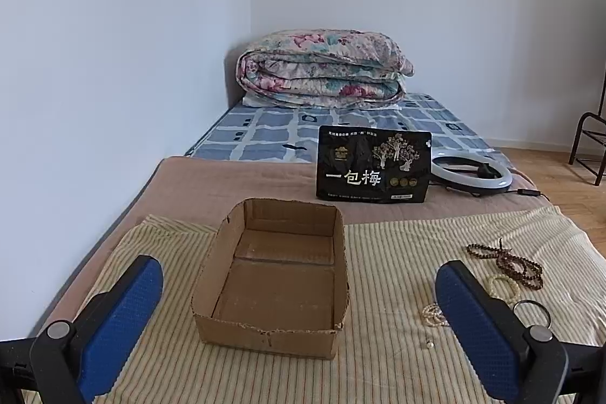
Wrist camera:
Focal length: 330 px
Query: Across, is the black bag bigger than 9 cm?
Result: Yep.
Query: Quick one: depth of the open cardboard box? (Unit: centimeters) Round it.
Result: 45 cm.
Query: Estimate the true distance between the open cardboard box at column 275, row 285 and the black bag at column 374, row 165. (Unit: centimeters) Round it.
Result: 33 cm.
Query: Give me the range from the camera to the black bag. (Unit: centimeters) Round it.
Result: 66 cm.
